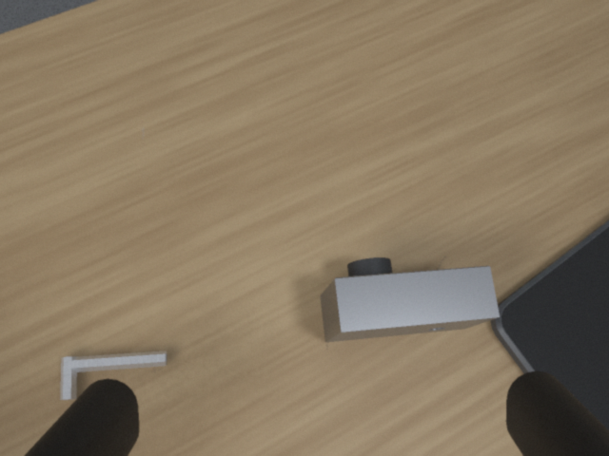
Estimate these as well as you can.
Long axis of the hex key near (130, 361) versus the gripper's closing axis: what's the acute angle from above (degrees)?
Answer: 4 deg
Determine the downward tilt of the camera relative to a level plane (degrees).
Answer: 72 deg
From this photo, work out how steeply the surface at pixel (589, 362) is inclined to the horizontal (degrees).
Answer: 0 deg
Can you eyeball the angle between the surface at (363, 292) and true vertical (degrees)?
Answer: 90 deg
